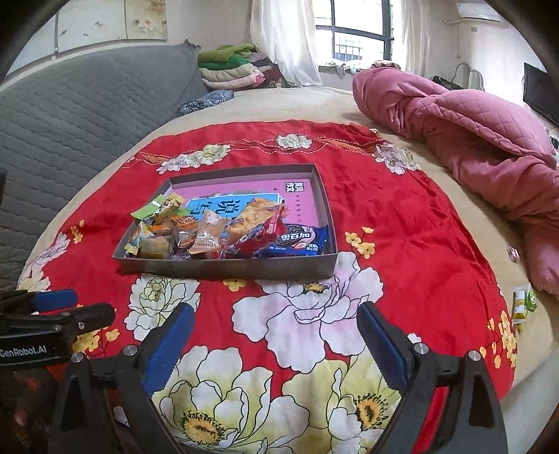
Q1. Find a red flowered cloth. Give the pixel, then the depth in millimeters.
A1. (402, 217), 301 millimeters

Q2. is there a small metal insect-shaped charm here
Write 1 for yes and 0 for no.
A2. 0

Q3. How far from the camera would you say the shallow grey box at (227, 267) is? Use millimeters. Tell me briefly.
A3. About 231 millimeters.

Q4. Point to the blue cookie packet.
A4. (300, 241)

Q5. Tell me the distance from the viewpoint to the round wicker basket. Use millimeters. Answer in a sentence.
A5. There isn't a round wicker basket in this view.

